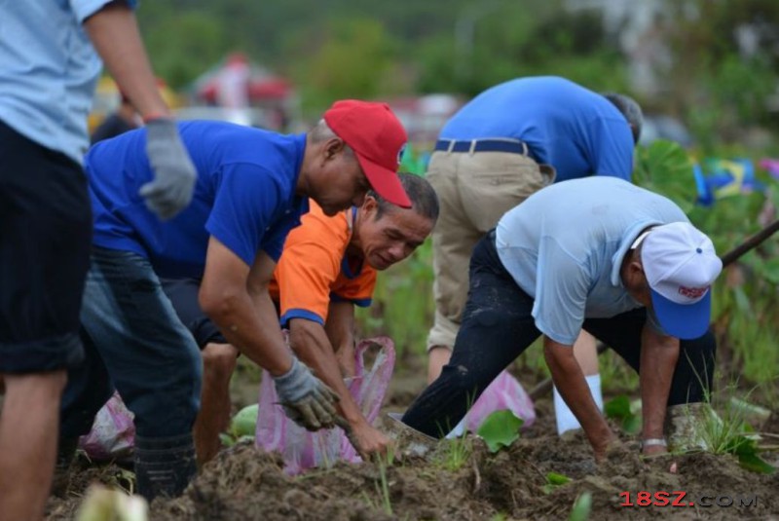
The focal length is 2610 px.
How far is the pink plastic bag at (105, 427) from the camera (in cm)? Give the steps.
Opposite edges: (114, 392), (114, 459)
Actual size ≈ 24.0 cm
Size in the image = 459 - 392 = 67 px
Depth = focal length · actual size / size in the image = 2610 · 24.0 / 67 = 934.9 cm
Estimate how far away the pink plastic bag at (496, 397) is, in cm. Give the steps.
Opposite edges: (464, 418), (535, 417)
Actual size ≈ 30.2 cm
Size in the image = √((535 - 464)² + (418 - 417)²) = 71 px
Depth = focal length · actual size / size in the image = 2610 · 30.2 / 71 = 1110.2 cm
